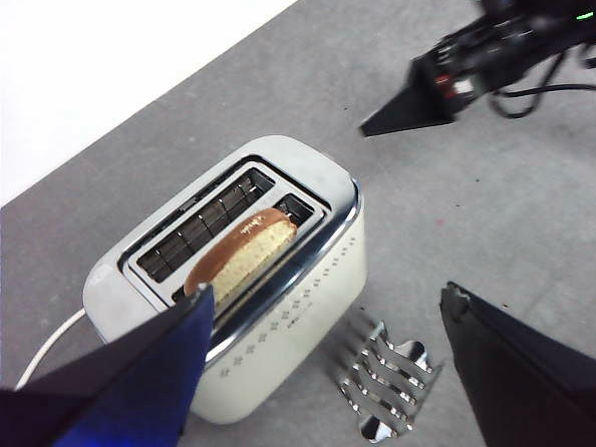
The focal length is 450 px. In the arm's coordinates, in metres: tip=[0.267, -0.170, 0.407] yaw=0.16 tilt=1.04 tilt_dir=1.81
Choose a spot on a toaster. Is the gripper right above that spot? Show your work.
Toaster: at (277, 316)
Where the gripper would land: below the picture
Offset right in the picture ≈ -0.073 m
Offset up in the picture ≈ 0.105 m
Picture right, in the arm's axes = (cos(yaw), sin(yaw)) = (cos(0.16), sin(0.16)) = (0.987, 0.159)
Picture up, in the arm's axes = (-sin(yaw), cos(yaw)) = (-0.159, 0.987)
Move = offset right × picture right + offset up × picture up = -0.073 × (0.987, 0.159) + 0.105 × (-0.159, 0.987) = (-0.089, 0.092) m
Target = tip + move = (0.267, -0.170) + (-0.089, 0.092) = (0.178, -0.078) m
Distance to move = √((-0.089)² + 0.092²) = 0.128 m
Lined up (within 0.02 m)? 0.128 ≥ 0.02, so no
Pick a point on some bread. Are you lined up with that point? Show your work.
Bread: at (264, 234)
Where the gripper would land: below the picture
Offset right in the picture ≈ -0.071 m
Offset up in the picture ≈ 0.143 m
Picture right, in the arm's axes = (cos(yaw), sin(yaw)) = (cos(0.16), sin(0.16)) = (0.987, 0.159)
Picture up, in the arm's axes = (-sin(yaw), cos(yaw)) = (-0.159, 0.987)
Move = offset right × picture right + offset up × picture up = -0.071 × (0.987, 0.159) + 0.143 × (-0.159, 0.987) = (-0.093, 0.130) m
Target = tip + move = (0.267, -0.170) + (-0.093, 0.130) = (0.174, -0.040) m
Distance to move = √((-0.093)² + 0.130²) = 0.160 m
Lined up (within 0.02 m)? 0.160 ≥ 0.02, so no
